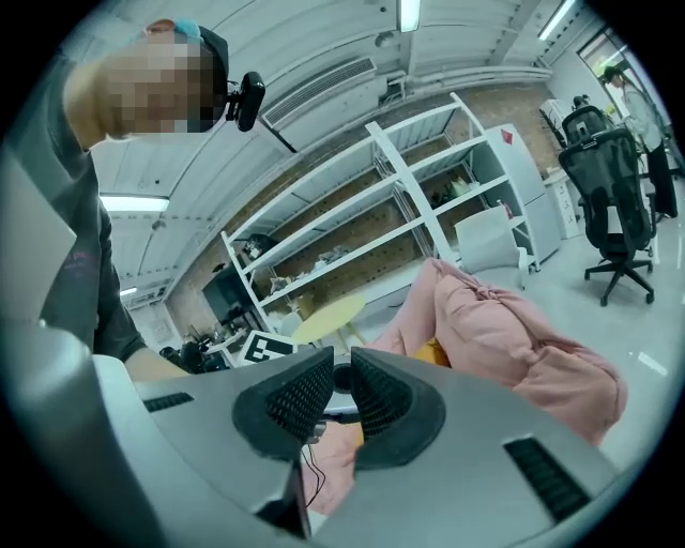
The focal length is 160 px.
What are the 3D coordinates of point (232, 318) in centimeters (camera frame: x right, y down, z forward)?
(-170.6, 73.6, 216.6)

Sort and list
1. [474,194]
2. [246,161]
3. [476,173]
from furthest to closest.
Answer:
[246,161]
[476,173]
[474,194]

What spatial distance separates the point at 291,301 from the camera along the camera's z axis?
5.969 feet

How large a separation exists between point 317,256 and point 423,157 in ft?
6.16

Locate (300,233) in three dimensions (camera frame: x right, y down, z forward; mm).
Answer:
(-404, -345, 1467)

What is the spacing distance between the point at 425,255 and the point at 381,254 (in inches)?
21.01

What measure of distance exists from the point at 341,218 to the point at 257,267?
3.794 feet

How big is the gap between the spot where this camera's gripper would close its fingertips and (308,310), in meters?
1.83

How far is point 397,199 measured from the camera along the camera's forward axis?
1.78 metres

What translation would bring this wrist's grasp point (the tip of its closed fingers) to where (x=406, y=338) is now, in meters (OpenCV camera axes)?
(0.252, 0.213, 0.478)

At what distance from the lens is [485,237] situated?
1003 millimetres

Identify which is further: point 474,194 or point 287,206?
point 287,206

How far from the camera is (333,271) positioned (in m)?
2.16

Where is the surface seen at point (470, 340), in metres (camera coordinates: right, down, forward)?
(0.229, 0.127, 0.235)

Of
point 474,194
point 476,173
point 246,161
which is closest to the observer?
point 474,194

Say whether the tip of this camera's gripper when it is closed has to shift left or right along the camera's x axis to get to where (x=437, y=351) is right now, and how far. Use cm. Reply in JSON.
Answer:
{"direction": "right", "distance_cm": 25.7}

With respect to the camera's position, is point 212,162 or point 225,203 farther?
point 225,203

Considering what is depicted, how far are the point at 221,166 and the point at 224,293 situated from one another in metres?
1.81

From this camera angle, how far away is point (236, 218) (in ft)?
7.72

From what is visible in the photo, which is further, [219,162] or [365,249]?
[219,162]

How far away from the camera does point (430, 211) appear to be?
48.01 inches

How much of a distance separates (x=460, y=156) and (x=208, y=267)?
438.8 cm

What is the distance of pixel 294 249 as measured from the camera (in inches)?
82.95

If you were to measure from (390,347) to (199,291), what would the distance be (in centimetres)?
403.3

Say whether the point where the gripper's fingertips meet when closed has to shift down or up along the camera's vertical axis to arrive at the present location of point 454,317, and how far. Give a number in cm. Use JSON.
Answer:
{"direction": "down", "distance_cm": 4.9}

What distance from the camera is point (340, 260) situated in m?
1.44

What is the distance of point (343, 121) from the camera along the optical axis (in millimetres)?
1612
